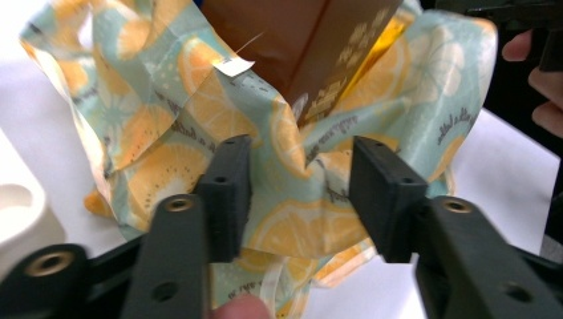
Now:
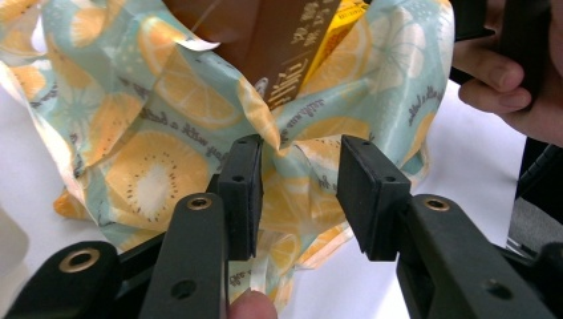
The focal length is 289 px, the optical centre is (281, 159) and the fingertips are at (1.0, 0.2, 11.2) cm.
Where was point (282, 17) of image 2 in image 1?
[332, 40]
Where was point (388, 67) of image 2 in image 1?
[424, 82]
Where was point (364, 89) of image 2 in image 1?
[400, 108]
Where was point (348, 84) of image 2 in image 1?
[384, 102]
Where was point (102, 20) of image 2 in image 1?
[147, 33]
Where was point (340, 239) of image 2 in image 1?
[358, 260]
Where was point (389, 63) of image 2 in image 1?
[425, 78]
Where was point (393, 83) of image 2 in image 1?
[427, 97]
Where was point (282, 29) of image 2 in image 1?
[330, 51]
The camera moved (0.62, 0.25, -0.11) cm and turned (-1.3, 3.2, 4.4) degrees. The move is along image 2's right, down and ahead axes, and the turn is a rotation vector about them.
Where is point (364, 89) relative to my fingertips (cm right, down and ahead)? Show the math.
In image 1: (400, 108)
Lens distortion: small
With the camera's turn undone = (400, 108) rotated by (1.3, -3.2, -4.4) degrees = (378, 94)
Disparity in x = 378 − 364 = 14 px
Pixels from centre = 378 − 281 = 97 px
Depth = (focal length × move right − pixels from centre × move ahead) ÷ disparity = (289 × 0.62 − 97 × (-0.11)) ÷ 14 = (179.18 − (-10.67)) ÷ 14 = 189.85 ÷ 14 = 13.6 cm
Right of the camera = (x − centre x) × depth ÷ focal length = (364 − 281) × 13.6 ÷ 289 = 3.9 cm
Down from the camera = (y − centre y) × depth ÷ focal length = (89 − 159) × 13.6 ÷ 289 = -3.3 cm
From the fingertips = (right, down, depth) − fingertips = (3.9, -3.3, 13.6) − (1.0, 0.2, 11.2) = (2.9, -3.5, 2.4) cm
Between the fingers? no
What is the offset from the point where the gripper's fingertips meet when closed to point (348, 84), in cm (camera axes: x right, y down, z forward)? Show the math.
In image 1: (384, 102)
Lens distortion: small
With the camera's turn undone = (384, 102) rotated by (1.3, -3.2, -4.4) degrees = (362, 89)
Disparity in x = 362 − 348 = 14 px
Pixels from centre = 362 − 281 = 81 px
Depth = (focal length × move right − pixels from centre × move ahead) ÷ disparity = (289 × 0.62 − 81 × (-0.11)) ÷ 14 = (179.18 − (-8.91)) ÷ 14 = 188.09 ÷ 14 = 13.4 cm
Right of the camera = (x − centre x) × depth ÷ focal length = (348 − 281) × 13.4 ÷ 289 = 3.1 cm
Down from the camera = (y − centre y) × depth ÷ focal length = (84 − 159) × 13.4 ÷ 289 = -3.5 cm
From the fingertips = (right, down, depth) − fingertips = (3.1, -3.5, 13.4) − (1.0, 0.2, 11.2) = (2.1, -3.7, 2.2) cm
Between the fingers? no
